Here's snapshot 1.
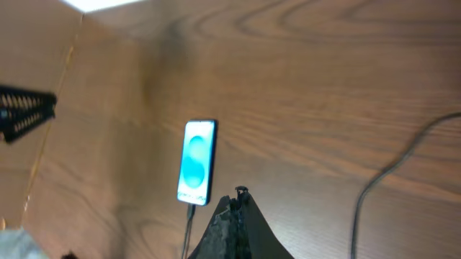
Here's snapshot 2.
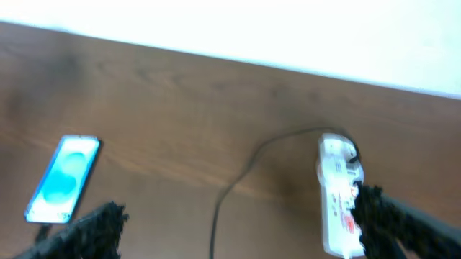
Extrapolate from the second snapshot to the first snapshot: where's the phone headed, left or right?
Right

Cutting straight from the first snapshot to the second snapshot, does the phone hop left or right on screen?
Left

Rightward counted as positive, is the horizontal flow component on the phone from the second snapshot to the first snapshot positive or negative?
Positive

